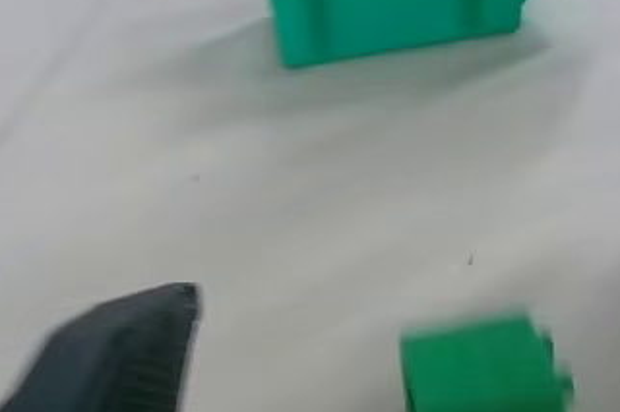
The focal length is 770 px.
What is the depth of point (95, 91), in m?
0.47
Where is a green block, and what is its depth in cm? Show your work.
Location: (487, 385)
Opposite edges: (407, 409), (569, 381)
Apparent size = √((569 − 407)² + (409 − 381)²) = 164 px
Real size ≈ 4.2 cm
Distance = focal length × real size / apparent size = 770 × 4.2 / 164 = 19.7 cm
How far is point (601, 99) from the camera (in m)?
0.38
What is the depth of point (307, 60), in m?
0.45
